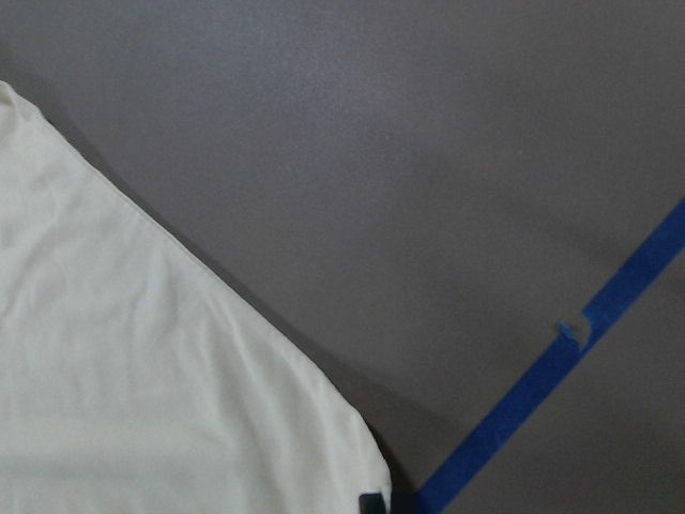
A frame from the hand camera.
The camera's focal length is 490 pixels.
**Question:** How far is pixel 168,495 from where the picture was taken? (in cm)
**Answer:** It's roughly 19.6 cm from the lens.

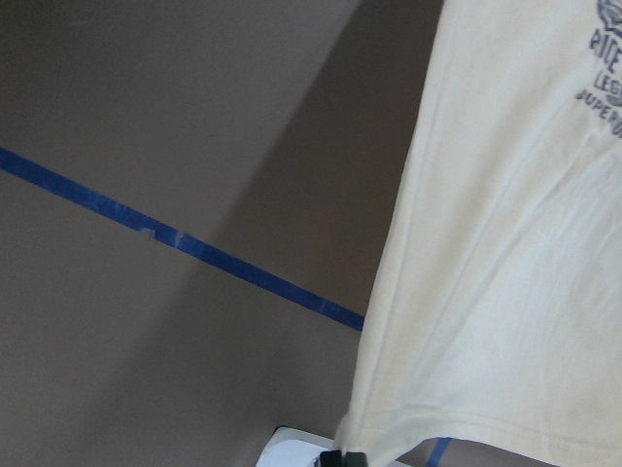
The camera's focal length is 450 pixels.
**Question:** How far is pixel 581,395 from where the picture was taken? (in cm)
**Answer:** It's roughly 31.7 cm from the lens.

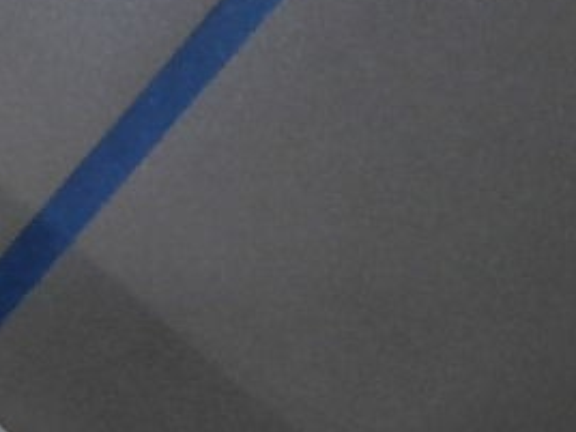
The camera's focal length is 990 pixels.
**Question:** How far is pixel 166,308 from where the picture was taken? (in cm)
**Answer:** It's roughly 19.1 cm from the lens.

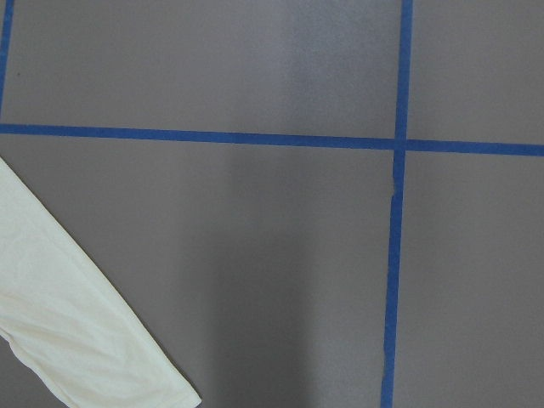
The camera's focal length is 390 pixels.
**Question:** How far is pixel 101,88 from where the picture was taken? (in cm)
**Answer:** It's roughly 38.8 cm from the lens.

